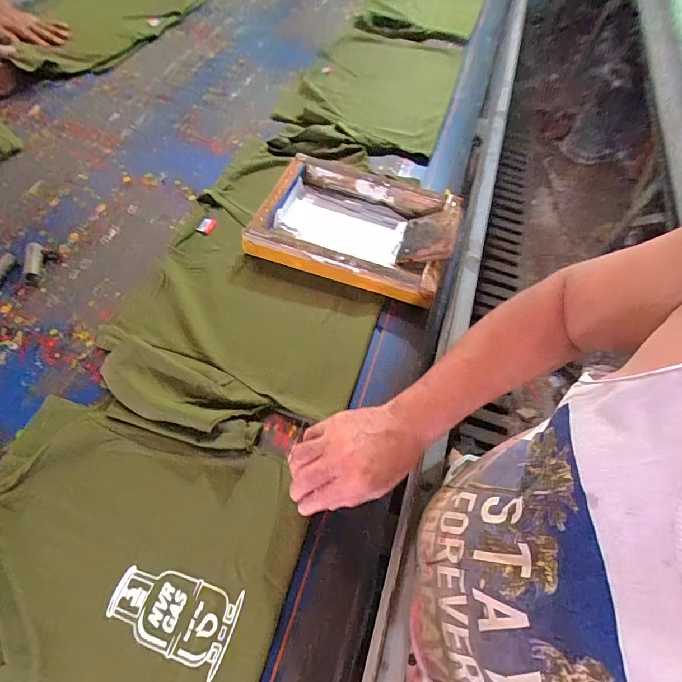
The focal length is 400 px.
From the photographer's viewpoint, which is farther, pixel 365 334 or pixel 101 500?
pixel 365 334

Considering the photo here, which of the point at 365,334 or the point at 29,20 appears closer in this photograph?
the point at 365,334

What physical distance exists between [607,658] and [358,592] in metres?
0.266

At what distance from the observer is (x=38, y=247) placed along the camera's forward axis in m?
0.608

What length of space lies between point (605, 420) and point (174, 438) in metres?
0.442

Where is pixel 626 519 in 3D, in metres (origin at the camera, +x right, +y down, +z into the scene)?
(0.165, 0.103, 0.230)

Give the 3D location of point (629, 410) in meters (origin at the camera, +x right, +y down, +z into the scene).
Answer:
(0.182, 0.044, 0.252)

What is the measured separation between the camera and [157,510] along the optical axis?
1.488 feet

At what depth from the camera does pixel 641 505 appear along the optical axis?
22.4 cm

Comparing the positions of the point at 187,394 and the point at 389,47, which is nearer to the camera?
the point at 187,394

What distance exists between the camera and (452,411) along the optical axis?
44.0 cm

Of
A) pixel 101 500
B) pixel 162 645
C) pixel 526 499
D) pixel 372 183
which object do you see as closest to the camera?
pixel 526 499

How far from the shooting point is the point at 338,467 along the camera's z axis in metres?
0.403

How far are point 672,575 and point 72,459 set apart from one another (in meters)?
0.549

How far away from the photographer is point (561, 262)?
2093 millimetres

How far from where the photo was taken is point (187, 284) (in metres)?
0.598

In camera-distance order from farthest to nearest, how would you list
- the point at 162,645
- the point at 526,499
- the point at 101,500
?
the point at 101,500, the point at 162,645, the point at 526,499

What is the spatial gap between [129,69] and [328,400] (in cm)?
89.8

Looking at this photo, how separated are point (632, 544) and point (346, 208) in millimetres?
631

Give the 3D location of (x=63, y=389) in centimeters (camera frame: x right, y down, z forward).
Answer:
(-35.9, 6.3, 51.5)

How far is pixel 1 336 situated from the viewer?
546 millimetres

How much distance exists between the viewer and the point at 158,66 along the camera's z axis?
2.955 ft

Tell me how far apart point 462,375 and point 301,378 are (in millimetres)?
213
